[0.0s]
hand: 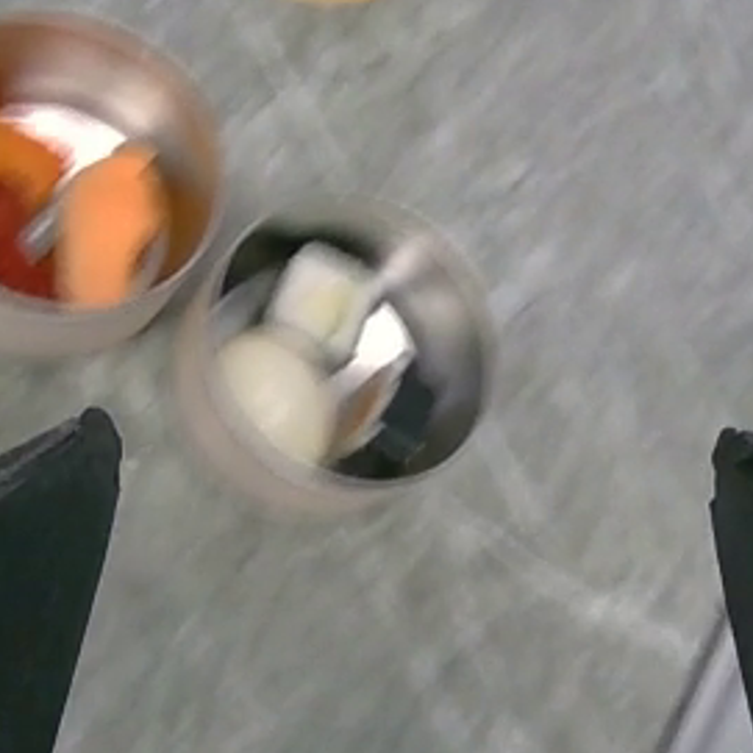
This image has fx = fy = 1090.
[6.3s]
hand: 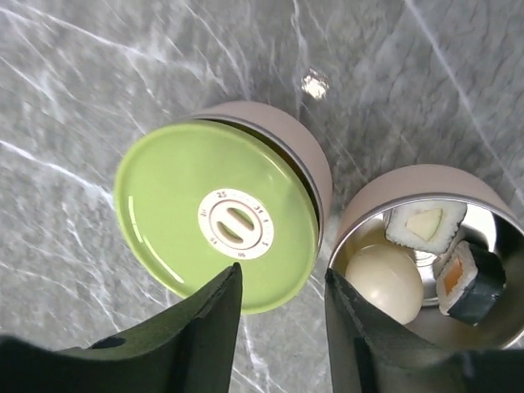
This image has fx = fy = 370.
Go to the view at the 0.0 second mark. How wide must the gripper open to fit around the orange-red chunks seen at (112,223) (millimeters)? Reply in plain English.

My estimate is 38mm.

